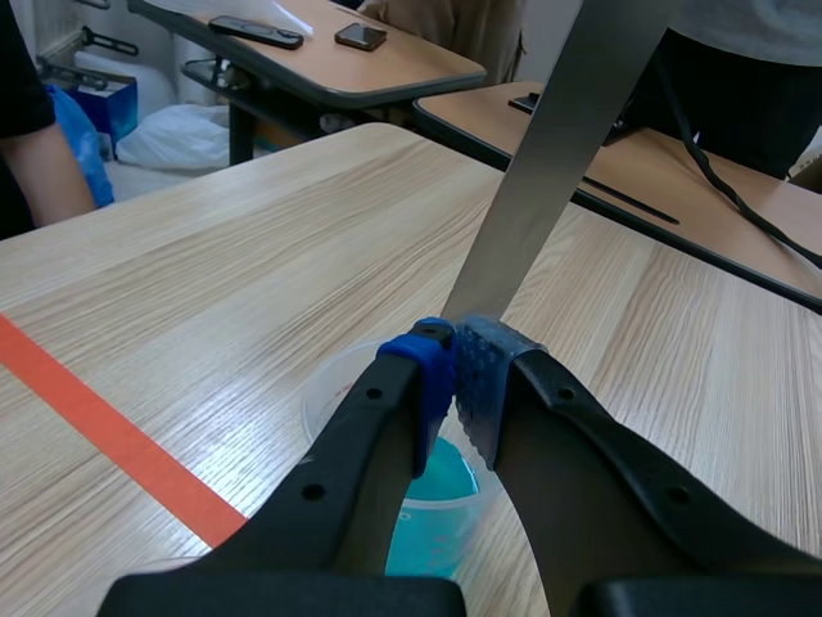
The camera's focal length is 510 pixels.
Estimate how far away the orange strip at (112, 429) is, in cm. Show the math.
Physical size ≈ 2.0 cm
Endpoints: (98, 447), (123, 417)
Apparent size = √((123 − 98)² + (447 − 417)²) = 39 px
Depth = focal length × physical size ÷ apparent size = 510 × 2.0 ÷ 39 = 26.2 cm
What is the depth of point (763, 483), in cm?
33.9
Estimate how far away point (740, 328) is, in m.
0.486
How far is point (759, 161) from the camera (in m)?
0.906
